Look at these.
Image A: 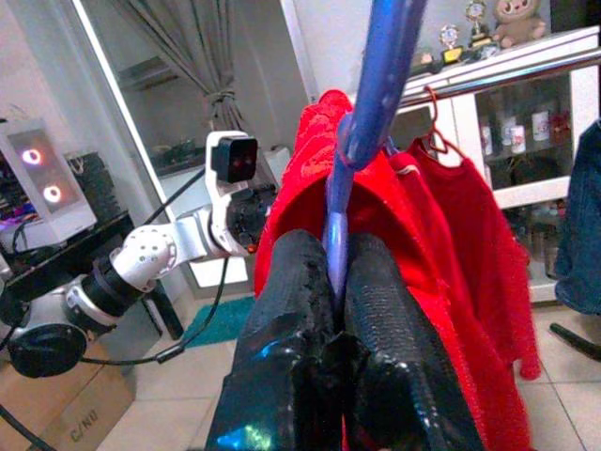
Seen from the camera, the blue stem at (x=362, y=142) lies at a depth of 0.07 meters.
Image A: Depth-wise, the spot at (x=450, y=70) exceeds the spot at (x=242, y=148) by 0.62 meters.
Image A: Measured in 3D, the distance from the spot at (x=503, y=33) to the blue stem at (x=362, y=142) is 1.31 meters.
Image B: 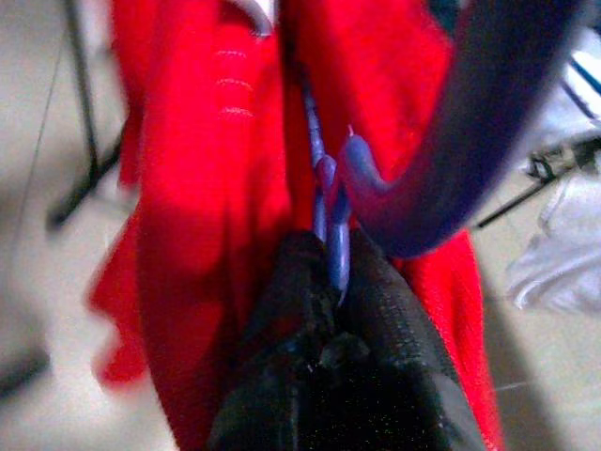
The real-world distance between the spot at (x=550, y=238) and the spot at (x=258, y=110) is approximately 0.61 meters.
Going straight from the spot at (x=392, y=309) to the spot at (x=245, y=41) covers 0.10 meters.
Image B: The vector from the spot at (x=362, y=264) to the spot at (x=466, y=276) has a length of 0.03 meters.
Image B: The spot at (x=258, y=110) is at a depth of 0.11 meters.
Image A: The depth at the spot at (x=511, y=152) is 1.06 meters.
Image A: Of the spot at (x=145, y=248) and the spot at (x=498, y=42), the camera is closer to the spot at (x=145, y=248).
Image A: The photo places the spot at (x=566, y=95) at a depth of 0.93 meters.
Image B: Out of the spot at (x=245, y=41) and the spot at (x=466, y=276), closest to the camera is the spot at (x=466, y=276).
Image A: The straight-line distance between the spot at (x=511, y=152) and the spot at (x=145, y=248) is 1.05 meters.
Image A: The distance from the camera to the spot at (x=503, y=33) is 1.08 meters.
